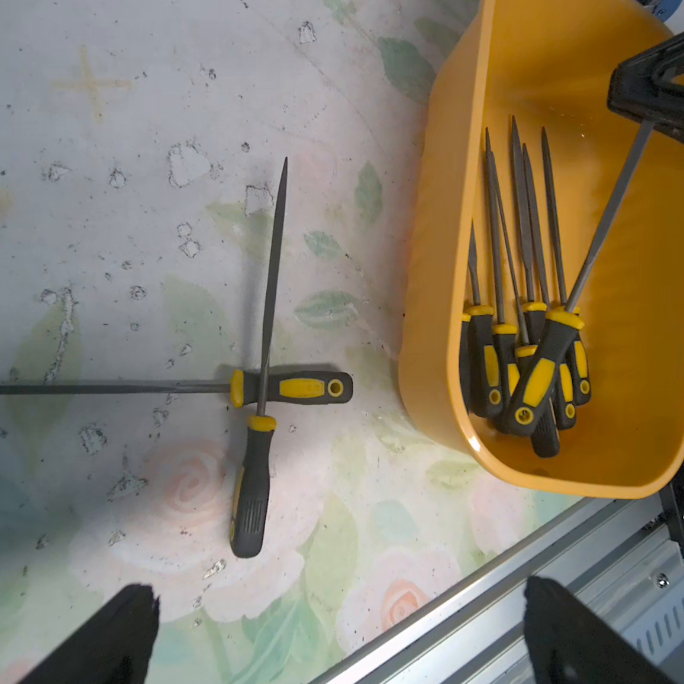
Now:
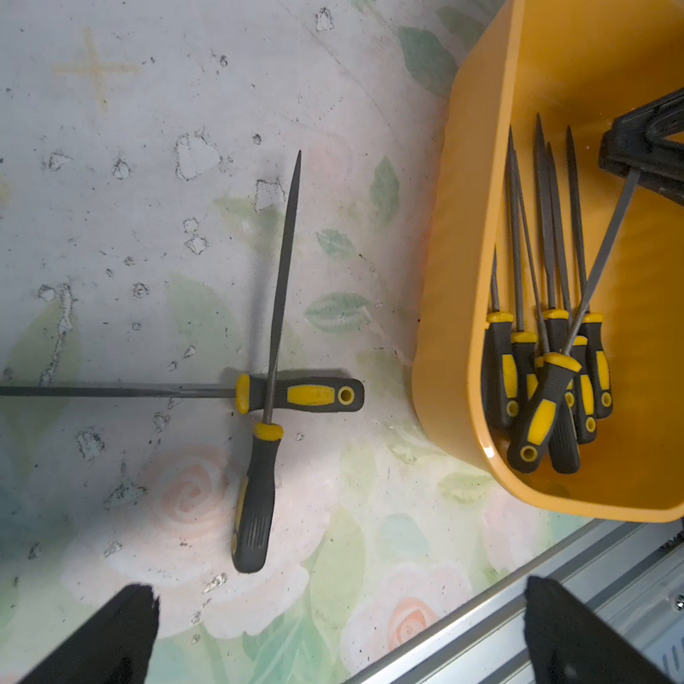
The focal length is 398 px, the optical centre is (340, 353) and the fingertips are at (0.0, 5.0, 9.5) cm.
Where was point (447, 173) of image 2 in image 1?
[427, 174]
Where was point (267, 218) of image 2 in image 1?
[257, 222]
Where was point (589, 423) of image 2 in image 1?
[568, 409]
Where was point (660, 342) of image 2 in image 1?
[635, 330]
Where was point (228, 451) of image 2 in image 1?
[225, 443]
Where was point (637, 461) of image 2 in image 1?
[614, 443]
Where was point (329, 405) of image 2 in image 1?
[319, 397]
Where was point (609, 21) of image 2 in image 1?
[572, 28]
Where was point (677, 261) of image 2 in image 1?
[651, 252]
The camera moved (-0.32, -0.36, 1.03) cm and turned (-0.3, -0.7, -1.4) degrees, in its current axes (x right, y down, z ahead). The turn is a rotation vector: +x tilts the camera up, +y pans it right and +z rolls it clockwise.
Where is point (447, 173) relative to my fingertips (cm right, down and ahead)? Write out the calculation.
Match in image 1: (427, 174)
Lens distortion: small, but non-square pixels can throw off triangulation
Estimated depth ≈ 20.0 cm
Right of the camera ≈ 5.4 cm
Down from the camera ≈ -8.5 cm
From the fingertips = (right, down, depth) − fingertips = (5.4, -8.5, 20.0) − (0.0, 5.0, 9.5) = (5.4, -13.5, 10.5) cm
If I closed now, would that point be between the fingertips? no
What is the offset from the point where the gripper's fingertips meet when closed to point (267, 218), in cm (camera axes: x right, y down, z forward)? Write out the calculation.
Match in image 1: (257, 222)
Lens distortion: small
With the camera's turn undone = (257, 222) rotated by (0.3, 0.7, 1.4) degrees = (265, 218)
Shift in x = 265 − 267 = -2 px, too small to triangulate
Estimated depth ≈ 18.8 cm
Right of the camera ≈ -3.5 cm
Down from the camera ≈ -6.0 cm
From the fingertips = (right, down, depth) − fingertips = (-3.5, -6.0, 18.8) − (0.0, 5.0, 9.5) = (-3.5, -11.0, 9.3) cm
If I closed now, would that point be between the fingertips? no
